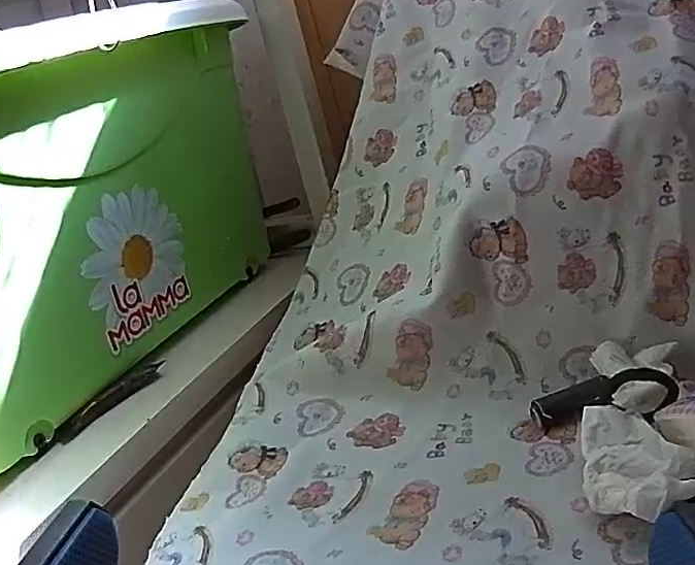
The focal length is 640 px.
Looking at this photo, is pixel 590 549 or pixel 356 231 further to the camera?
pixel 356 231

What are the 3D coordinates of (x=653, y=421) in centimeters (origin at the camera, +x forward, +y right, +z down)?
(28.7, 15.4, 6.8)

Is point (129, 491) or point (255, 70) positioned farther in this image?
point (255, 70)

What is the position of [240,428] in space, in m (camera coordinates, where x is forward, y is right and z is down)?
(0.396, -0.069, 0.093)

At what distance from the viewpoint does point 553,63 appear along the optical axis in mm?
405

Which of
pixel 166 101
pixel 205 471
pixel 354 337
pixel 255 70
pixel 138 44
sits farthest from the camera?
pixel 255 70

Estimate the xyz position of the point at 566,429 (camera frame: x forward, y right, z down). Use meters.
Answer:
(0.324, 0.119, 0.079)

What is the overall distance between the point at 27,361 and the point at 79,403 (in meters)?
0.06

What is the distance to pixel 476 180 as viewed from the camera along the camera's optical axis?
393 mm

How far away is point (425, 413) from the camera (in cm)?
37.3

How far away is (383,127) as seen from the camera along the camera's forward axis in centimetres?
51.3

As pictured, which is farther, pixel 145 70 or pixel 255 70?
pixel 255 70

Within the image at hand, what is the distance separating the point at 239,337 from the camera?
51.1 centimetres

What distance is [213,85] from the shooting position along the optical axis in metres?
0.56

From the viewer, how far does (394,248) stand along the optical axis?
46.0cm

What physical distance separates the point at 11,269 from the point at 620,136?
0.39m

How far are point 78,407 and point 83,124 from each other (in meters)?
0.21

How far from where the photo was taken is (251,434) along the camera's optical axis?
1.267 ft

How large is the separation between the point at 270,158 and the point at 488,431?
0.47 meters

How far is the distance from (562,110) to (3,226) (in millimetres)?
367

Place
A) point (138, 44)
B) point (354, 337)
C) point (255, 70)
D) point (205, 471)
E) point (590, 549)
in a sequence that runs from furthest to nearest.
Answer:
point (255, 70) > point (138, 44) > point (354, 337) > point (205, 471) > point (590, 549)

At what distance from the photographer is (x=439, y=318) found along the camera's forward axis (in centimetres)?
39.1

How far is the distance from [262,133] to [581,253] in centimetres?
45.1
